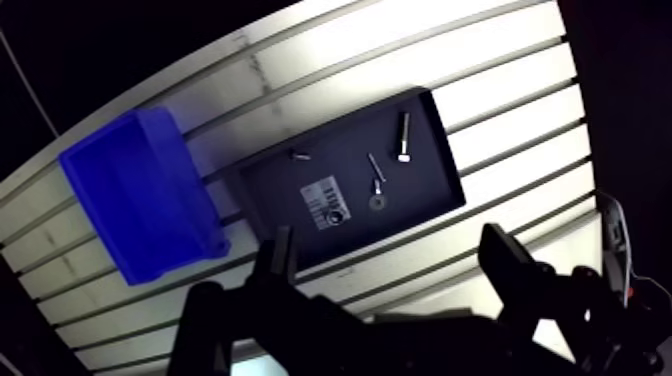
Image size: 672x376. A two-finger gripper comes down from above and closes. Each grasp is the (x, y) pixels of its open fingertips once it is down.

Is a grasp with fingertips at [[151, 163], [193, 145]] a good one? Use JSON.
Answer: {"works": true}

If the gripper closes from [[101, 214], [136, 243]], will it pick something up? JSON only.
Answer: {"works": false, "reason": "finger_hits_object"}

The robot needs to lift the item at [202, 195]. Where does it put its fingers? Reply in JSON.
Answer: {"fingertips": [[164, 186], [202, 173]]}

